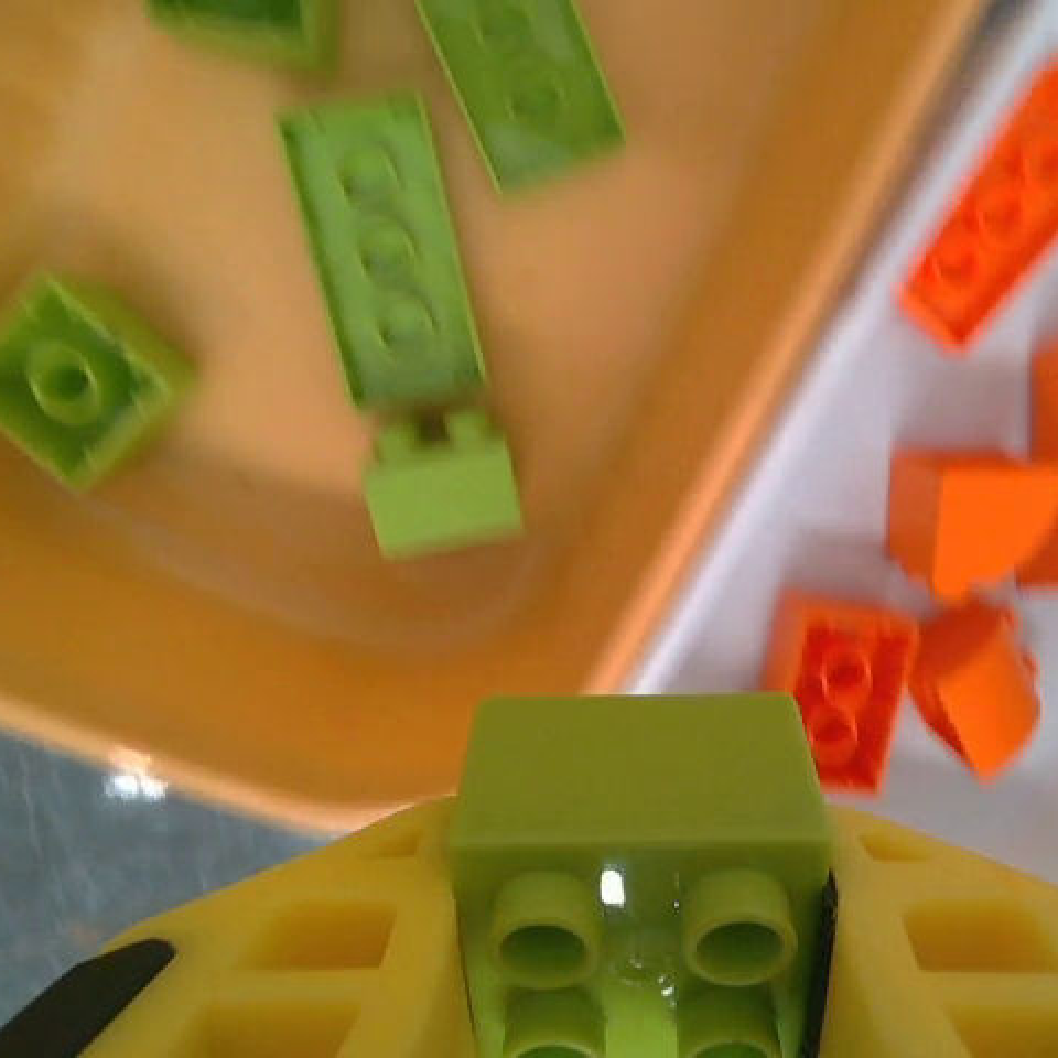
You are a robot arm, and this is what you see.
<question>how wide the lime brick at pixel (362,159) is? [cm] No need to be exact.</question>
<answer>3 cm</answer>
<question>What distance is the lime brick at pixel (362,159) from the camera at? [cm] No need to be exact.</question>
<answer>18 cm</answer>
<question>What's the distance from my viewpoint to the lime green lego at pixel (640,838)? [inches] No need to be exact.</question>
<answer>3 in</answer>
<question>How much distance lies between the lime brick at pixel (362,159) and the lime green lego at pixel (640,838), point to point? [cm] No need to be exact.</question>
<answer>16 cm</answer>
